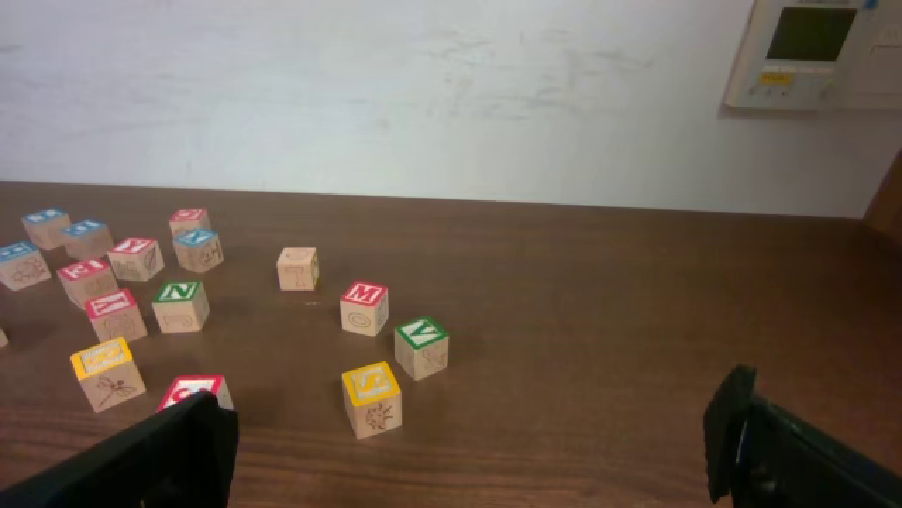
[request] Coming at the block @ (371, 390) from the same side as the red-lettered cube @ (114, 315): is that the left or right in the camera image?
[reply] Left.
[request] Tap the red-lettered cube @ (114, 315) on its side farthest from the block @ (371, 390). Does it scoot right or left as the camera sees it?
[reply] Right.
